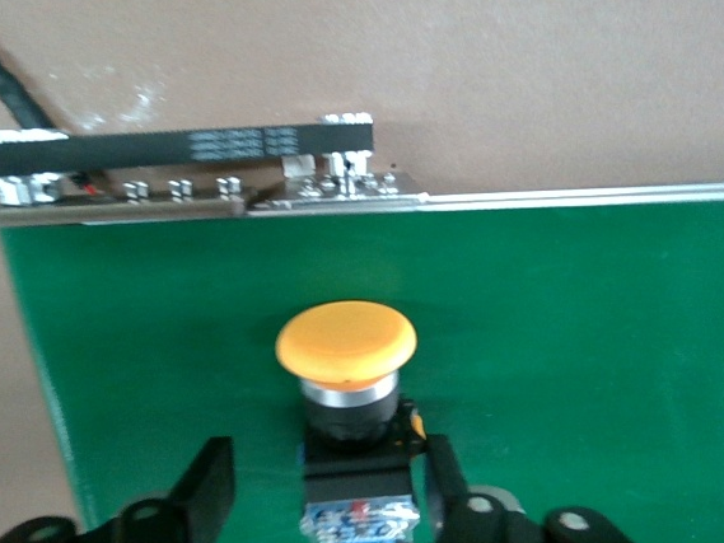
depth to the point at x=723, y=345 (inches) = 7
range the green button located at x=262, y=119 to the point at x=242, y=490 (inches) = Can't see any green button.
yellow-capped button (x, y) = x=346, y=345
